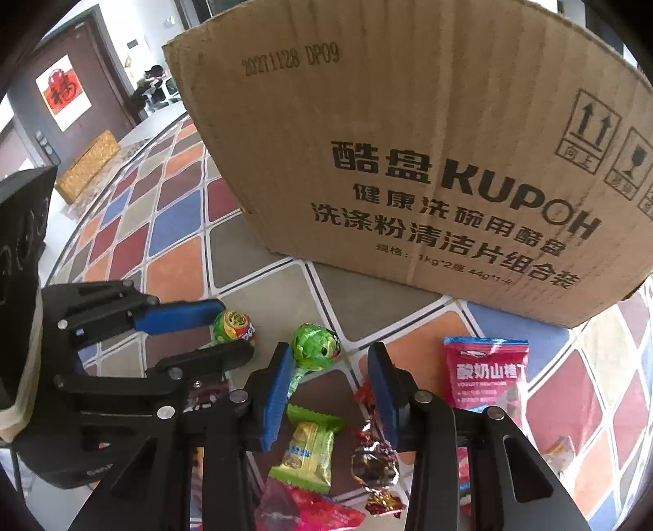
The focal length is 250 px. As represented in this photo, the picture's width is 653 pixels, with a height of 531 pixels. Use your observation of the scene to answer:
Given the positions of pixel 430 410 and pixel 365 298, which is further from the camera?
pixel 365 298

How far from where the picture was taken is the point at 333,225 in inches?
4.62

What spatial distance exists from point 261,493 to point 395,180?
0.165 metres

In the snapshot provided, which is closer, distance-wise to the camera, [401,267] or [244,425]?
[244,425]

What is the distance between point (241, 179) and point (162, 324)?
0.093m

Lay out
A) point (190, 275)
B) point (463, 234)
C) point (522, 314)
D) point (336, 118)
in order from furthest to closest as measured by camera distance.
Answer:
1. point (190, 275)
2. point (522, 314)
3. point (463, 234)
4. point (336, 118)

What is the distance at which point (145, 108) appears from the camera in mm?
1273

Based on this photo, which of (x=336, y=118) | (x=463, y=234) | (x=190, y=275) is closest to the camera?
(x=336, y=118)

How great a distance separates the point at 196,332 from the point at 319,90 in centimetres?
16.0

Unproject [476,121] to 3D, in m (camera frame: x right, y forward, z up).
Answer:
(0.039, 0.048, 0.042)

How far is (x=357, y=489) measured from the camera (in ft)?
0.316

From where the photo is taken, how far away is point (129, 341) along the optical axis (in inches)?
6.29

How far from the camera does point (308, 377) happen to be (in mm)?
131

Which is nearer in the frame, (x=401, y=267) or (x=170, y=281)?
(x=401, y=267)

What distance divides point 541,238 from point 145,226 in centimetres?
34.0

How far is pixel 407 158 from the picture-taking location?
7.0cm

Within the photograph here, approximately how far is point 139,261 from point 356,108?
25.0 centimetres

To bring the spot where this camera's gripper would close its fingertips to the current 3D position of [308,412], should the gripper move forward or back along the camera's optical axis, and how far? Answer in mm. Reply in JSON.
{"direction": "back", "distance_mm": 19}

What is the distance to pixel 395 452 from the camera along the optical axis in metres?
0.099

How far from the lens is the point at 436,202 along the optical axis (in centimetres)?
8.1

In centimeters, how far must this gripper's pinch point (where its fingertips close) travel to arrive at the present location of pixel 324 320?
2.2

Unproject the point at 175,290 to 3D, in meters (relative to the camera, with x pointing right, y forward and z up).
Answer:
(-0.125, 0.176, -0.007)

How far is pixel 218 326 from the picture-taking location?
128 millimetres

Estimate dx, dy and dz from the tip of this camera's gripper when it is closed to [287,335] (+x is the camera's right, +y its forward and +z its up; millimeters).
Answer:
(-26, 16, 5)

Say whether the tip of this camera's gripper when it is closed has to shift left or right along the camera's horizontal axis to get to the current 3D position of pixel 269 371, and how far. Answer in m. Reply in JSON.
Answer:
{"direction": "left", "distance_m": 0.025}

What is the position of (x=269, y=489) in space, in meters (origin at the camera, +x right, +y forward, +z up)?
(-0.033, 0.099, -0.113)

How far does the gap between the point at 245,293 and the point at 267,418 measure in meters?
0.108
